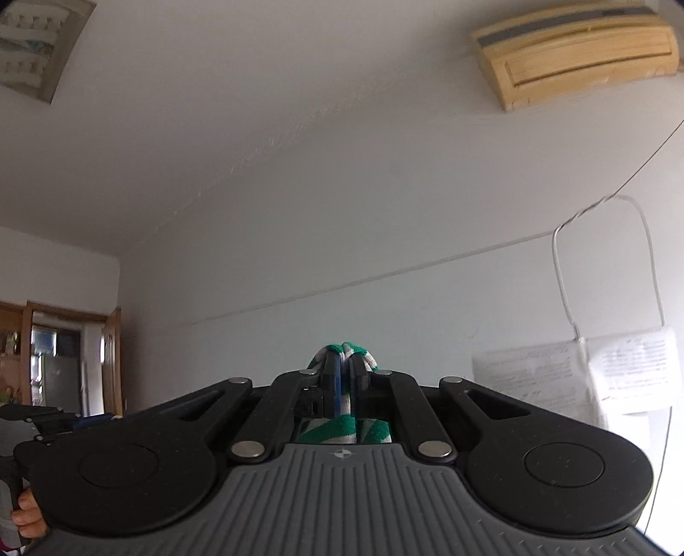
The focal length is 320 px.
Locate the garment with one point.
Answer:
(342, 427)

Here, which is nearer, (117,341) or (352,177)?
(352,177)

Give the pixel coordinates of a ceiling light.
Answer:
(38, 38)

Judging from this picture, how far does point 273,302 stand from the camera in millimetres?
998

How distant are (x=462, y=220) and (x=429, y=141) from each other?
0.822 ft

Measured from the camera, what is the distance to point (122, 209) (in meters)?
1.47

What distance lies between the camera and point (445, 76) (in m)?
0.79

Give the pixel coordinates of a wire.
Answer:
(559,274)

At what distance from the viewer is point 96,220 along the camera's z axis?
1518 mm

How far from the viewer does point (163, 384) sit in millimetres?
1368

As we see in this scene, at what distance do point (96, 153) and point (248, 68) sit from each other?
0.85 m

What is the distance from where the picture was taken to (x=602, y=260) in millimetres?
538

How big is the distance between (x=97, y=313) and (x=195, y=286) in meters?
1.40

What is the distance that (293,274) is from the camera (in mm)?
972

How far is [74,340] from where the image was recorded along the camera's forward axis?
6.320ft

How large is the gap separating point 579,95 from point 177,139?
4.617 feet

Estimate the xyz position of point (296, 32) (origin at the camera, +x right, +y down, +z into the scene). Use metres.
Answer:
(-0.139, -0.713, 0.704)

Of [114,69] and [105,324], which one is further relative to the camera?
[105,324]

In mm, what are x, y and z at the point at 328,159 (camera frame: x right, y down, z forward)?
(-52, -387, 975)

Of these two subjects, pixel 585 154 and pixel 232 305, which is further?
pixel 232 305
